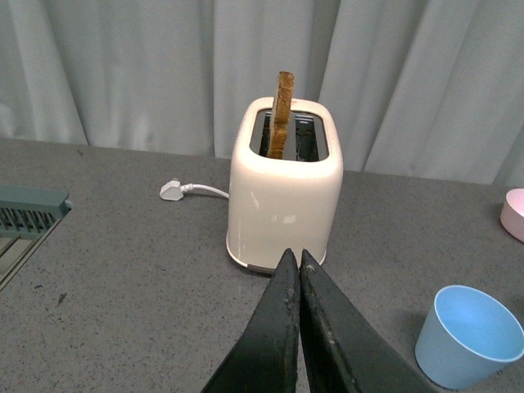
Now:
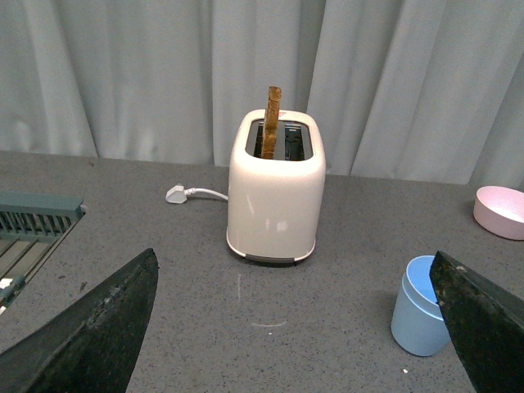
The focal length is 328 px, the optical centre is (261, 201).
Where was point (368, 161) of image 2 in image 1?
[383, 157]
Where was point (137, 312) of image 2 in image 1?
on the gripper
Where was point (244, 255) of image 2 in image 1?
[246, 265]
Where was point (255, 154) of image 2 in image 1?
[261, 150]
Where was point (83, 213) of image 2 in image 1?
[69, 209]
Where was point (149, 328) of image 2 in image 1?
[135, 352]
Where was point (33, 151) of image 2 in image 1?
[16, 136]
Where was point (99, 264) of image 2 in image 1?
[82, 271]
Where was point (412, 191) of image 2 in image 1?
[431, 191]
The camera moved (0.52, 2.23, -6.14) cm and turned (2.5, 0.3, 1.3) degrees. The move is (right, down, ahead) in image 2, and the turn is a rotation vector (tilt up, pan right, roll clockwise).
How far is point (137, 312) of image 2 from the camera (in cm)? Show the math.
Same point in image 1: it moves with the camera, so can't triangulate
Estimated depth: about 8.6 cm
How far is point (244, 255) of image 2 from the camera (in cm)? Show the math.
Same point in image 1: (246, 265)
Lens distortion: small
Without the rotation = (246, 265) rotated by (-2.5, -0.3, -1.3) degrees = (246, 280)
Disparity in y = 280 - 255 = 25 px
Pixels from centre = 280 - 201 = 79 px
Depth = (focal length * move down - pixels from centre * move ahead) / disparity = (328 * 2.23 - 79 * (-6.14)) / 25 = (731.44 - (-485.06)) / 25 = 1216.5 / 25 = 48.7 cm
